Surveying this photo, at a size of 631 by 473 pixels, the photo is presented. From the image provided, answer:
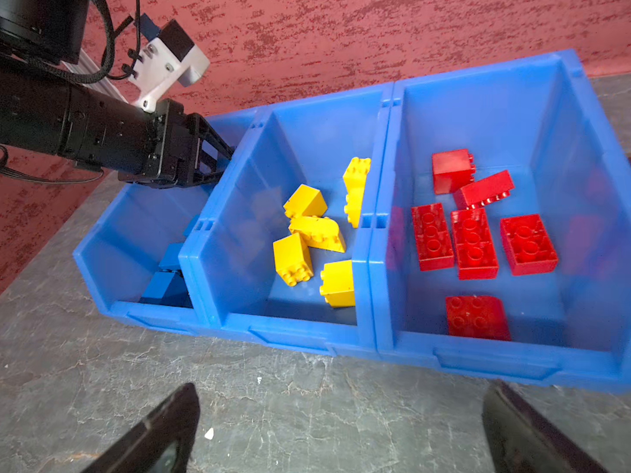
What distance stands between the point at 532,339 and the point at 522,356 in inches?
2.53

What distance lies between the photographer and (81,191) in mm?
689

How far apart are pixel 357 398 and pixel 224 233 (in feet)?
0.591

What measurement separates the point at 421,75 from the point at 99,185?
672mm

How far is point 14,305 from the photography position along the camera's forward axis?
503mm

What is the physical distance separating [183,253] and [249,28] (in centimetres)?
40.8

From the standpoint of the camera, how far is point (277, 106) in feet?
1.152

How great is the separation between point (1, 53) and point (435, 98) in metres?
0.338

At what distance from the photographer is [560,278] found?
228 mm

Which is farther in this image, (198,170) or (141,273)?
(141,273)

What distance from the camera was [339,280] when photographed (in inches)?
10.93

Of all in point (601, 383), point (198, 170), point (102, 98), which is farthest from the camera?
point (198, 170)

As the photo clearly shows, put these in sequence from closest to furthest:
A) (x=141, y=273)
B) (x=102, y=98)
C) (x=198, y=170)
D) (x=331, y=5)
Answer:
(x=102, y=98) < (x=198, y=170) < (x=141, y=273) < (x=331, y=5)

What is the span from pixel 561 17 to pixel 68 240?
83.1 centimetres

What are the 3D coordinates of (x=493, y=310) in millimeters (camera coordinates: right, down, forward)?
(146, 56, 227)

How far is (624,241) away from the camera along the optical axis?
0.484 feet

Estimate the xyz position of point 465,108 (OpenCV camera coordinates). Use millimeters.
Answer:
(151, -120, 280)

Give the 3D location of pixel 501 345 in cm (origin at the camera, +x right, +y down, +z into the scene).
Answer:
(12.3, 6.7, 18.2)

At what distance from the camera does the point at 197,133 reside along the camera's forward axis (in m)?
0.287

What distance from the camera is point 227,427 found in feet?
0.898

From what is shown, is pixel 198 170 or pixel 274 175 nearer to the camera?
pixel 198 170

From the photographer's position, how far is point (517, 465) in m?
0.076

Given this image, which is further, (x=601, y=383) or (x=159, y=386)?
(x=159, y=386)
